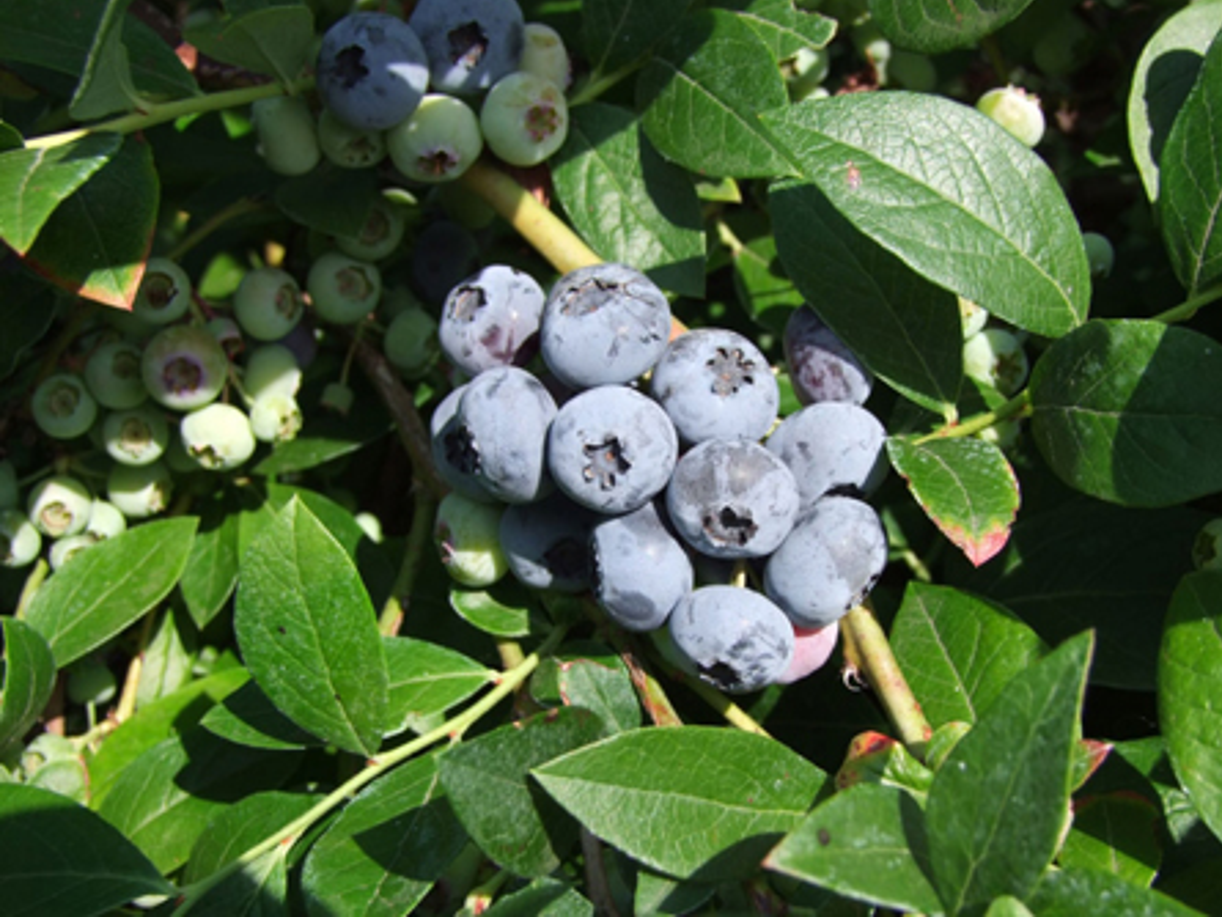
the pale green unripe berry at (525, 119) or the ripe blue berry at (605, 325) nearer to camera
ripe blue berry
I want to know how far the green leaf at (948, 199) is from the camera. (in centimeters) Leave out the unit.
19.5
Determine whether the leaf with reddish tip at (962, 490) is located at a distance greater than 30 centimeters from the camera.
No
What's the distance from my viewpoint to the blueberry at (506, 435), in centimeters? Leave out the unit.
19.0
